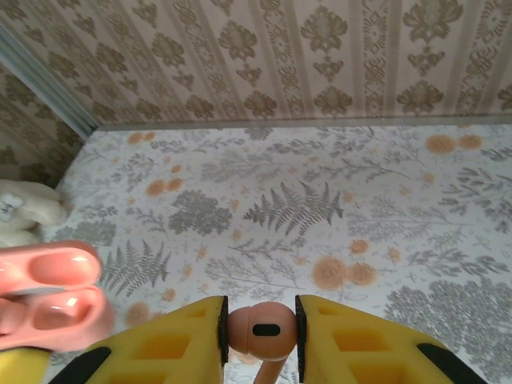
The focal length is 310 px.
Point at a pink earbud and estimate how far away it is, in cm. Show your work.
Pixel: (262, 330)
Opposite edges: (229, 342), (295, 342)
Size in the image = 295 − 229 = 66 px
True size ≈ 1.8 cm
Distance = focal length × true size / size in the image = 310 × 1.8 / 66 = 8.5 cm
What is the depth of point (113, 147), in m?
0.72
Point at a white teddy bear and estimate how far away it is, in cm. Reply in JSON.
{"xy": [29, 204], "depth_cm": 58.8}
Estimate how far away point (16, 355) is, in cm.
12.8
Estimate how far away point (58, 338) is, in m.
0.13
